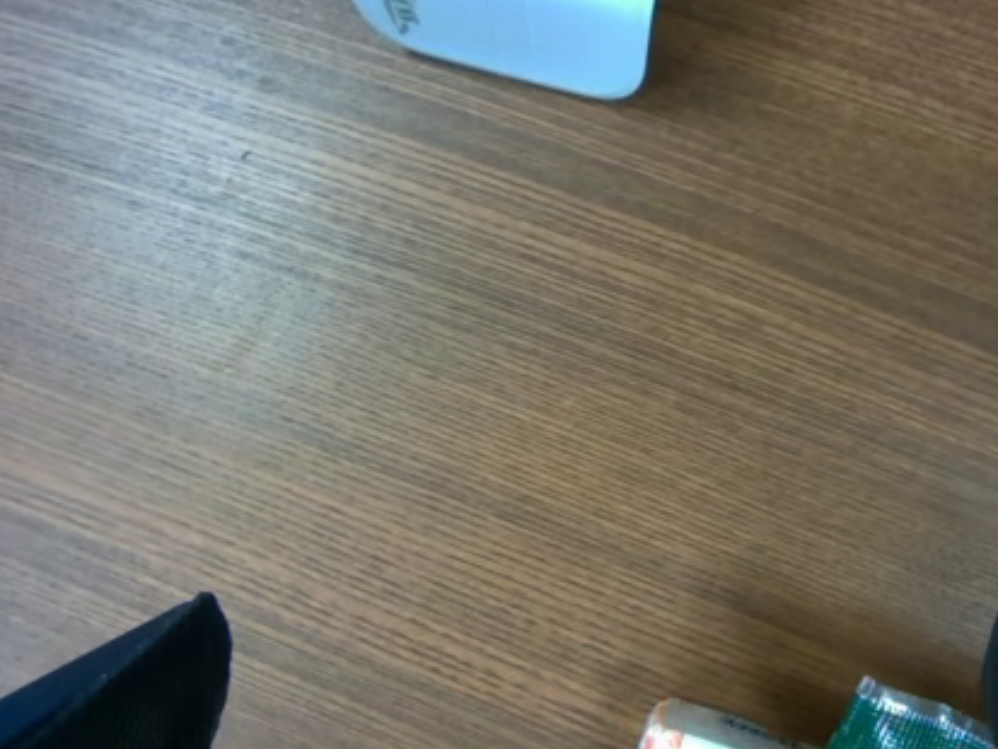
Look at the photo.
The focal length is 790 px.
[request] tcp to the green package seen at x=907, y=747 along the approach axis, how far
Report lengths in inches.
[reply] 2.2
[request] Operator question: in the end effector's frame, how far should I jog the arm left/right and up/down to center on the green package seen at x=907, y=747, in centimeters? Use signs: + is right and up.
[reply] (+7.0, -8.7)
